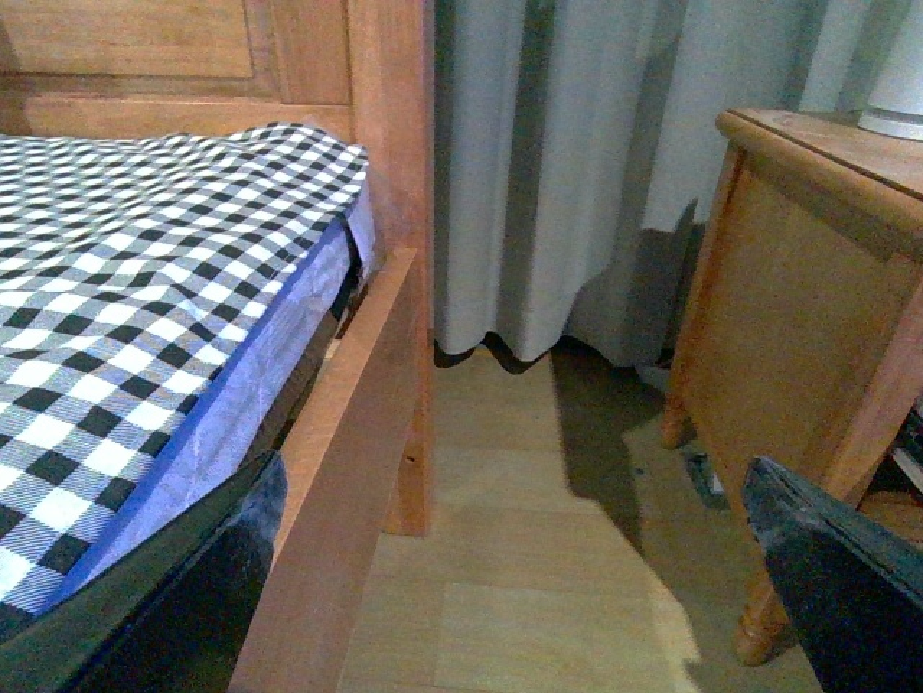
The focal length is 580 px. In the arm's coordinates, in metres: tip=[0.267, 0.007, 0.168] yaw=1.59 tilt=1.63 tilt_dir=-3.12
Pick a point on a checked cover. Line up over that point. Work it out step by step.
Checked cover: at (131, 319)
Where the gripper would land: below the image
Offset right in the image ~ -0.137 m
Offset up in the image ~ 0.125 m
Image right, in the arm's axes = (cos(yaw), sin(yaw)) = (cos(1.59), sin(1.59)) = (-0.019, 1.000)
Image up, in the arm's axes = (-sin(yaw), cos(yaw)) = (-1.000, -0.019)
Move = offset right * image right + offset up * image up = -0.137 * (-0.019, 1.000) + 0.125 * (-1.000, -0.019) = (-0.122, -0.139) m
New position = tip + move = (0.267, 0.007) + (-0.122, -0.139) = (0.145, -0.132) m
Distance to move = sqrt((-0.122)**2 + (-0.139)**2) = 0.185 m
Lined up already (within 0.02 m)? 0.185 >= 0.02, so no
